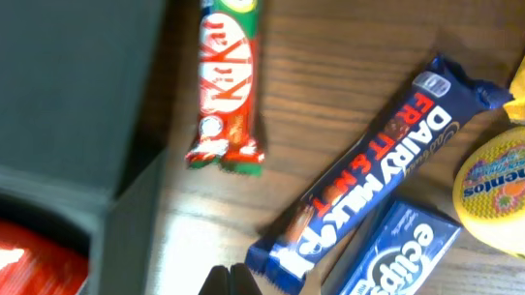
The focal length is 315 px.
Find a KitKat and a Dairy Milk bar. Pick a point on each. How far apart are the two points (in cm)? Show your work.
KitKat: at (230, 77), depth ≈ 13.9 cm
Dairy Milk bar: at (373, 168), depth ≈ 15.1 cm
Offset across the image ≈ 8.0 cm
Depth offset = 15.1 - 13.9 = 1.2 cm
Straight-line distance = √(offset across the image² + depth offset²) = √(8.0² + 1.2²) = 8.1 cm
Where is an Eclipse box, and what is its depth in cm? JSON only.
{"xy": [393, 266], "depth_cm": 16.6}
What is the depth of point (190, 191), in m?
0.18
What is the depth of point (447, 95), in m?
0.14
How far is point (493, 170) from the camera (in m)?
0.14
